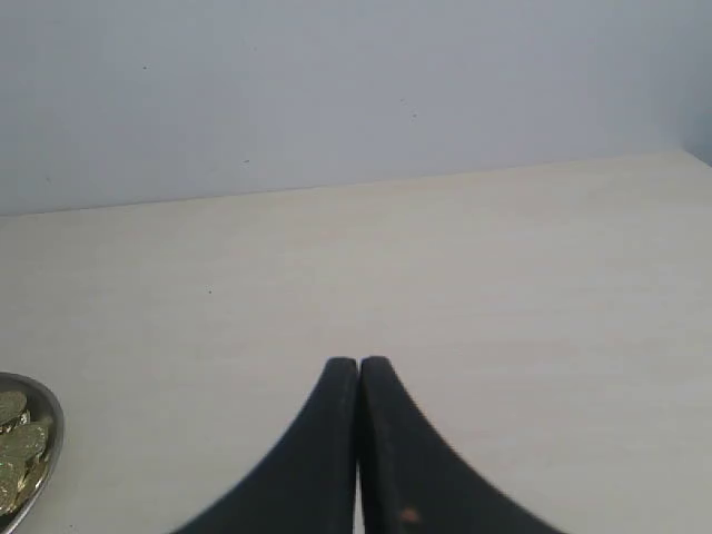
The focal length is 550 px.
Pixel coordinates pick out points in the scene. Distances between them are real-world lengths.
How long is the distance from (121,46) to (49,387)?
36.8 cm

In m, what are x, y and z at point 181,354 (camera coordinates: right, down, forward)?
(-0.136, 0.085, 0.435)

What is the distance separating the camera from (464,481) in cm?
7.2

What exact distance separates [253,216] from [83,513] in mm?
371

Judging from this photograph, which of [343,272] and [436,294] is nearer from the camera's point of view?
[436,294]

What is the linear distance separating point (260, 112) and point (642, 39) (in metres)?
0.43

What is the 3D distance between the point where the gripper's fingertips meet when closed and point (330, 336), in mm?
319

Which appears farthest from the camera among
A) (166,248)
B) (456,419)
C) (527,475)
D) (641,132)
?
(641,132)

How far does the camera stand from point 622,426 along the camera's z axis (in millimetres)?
335

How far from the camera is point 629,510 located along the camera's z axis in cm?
29.0

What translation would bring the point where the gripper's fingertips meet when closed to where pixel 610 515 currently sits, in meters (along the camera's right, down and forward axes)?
(0.132, 0.107, 0.168)

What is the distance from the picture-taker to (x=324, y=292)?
19.31 inches

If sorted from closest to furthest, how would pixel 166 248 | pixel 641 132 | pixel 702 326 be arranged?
pixel 702 326, pixel 166 248, pixel 641 132

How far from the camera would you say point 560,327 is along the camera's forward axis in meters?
0.42

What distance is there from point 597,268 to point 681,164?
27.1 cm

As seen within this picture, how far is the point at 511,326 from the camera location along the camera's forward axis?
42.5cm

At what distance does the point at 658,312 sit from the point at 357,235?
0.924 feet

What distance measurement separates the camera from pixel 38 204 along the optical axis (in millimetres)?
699

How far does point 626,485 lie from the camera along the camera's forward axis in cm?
30.2

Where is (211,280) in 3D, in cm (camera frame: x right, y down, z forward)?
(-13.6, 3.3, 52.5)

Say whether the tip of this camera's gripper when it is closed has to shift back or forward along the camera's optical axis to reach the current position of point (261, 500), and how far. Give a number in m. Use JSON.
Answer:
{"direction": "back", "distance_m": 0.053}

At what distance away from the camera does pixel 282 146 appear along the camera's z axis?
663 mm

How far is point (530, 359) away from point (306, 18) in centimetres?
41.3

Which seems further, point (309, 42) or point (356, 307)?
point (309, 42)

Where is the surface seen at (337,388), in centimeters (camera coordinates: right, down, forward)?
(-0.3, 2.6, 9.9)

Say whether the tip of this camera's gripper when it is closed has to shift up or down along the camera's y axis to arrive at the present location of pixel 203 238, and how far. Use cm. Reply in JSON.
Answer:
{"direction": "up", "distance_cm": 4.2}

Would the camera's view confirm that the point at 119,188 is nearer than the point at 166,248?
No
